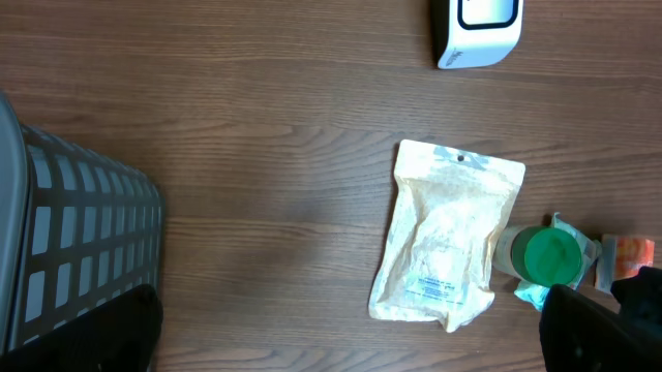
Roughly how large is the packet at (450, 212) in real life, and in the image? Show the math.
Actual size ≈ 21.7 cm
Endpoints: (429, 320), (463, 151)
Size in the image = √((463 − 429)² + (320 − 151)²) = 172 px
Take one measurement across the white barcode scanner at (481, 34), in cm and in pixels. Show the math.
Actual size ≈ 9.9 cm
Endpoints: (433, 34), (519, 34)
Size in the image = 519 − 433 = 86 px
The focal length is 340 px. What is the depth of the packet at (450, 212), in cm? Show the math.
Distance from the camera = focal length × actual size ÷ size in the image = 340 × 21.7 ÷ 172 = 42.9 cm
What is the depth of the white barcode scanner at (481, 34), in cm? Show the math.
Distance from the camera = focal length × actual size ÷ size in the image = 340 × 9.9 ÷ 86 = 39.1 cm
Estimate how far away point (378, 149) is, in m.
0.438
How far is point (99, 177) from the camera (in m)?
0.250
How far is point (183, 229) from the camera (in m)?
0.418
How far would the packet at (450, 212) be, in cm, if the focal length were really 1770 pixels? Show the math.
Distance from the camera = focal length × actual size ÷ size in the image = 1770 × 21.7 ÷ 172 = 223.3 cm
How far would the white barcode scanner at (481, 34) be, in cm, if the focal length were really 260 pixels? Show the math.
Distance from the camera = focal length × actual size ÷ size in the image = 260 × 9.9 ÷ 86 = 29.9 cm
